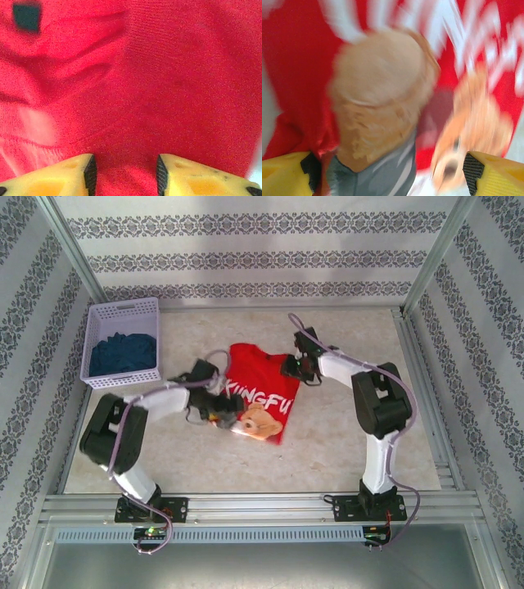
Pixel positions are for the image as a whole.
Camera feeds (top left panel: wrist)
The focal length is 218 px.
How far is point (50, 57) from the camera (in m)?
0.113
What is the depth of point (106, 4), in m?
0.105
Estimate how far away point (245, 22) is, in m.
0.090
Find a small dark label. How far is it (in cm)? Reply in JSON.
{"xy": [26, 15], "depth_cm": 11.7}
